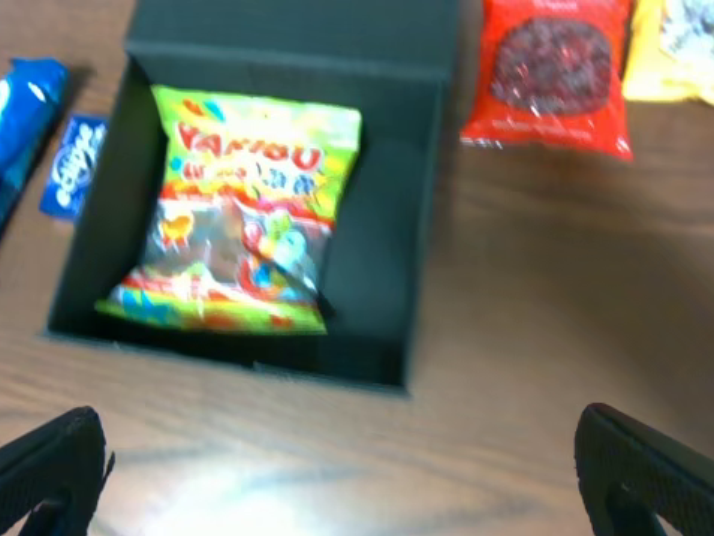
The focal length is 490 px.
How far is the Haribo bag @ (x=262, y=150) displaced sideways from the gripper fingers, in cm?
Something like 5cm to the left.
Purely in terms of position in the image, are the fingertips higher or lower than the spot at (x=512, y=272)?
In the image, the fingertips appear lower than the spot at (x=512, y=272).
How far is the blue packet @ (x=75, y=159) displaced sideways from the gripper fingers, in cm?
Something like 19cm to the left.
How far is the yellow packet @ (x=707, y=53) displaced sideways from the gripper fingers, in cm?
Something like 26cm to the right.
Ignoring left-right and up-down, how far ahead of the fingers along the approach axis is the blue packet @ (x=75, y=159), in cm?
It's 27cm.
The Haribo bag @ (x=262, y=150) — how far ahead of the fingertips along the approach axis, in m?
I'd say 0.26m.
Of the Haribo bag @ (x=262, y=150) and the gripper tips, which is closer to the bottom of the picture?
The gripper tips are nearer the bottom of the picture than the Haribo bag @ (x=262, y=150).
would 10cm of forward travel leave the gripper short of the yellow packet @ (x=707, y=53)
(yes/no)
yes
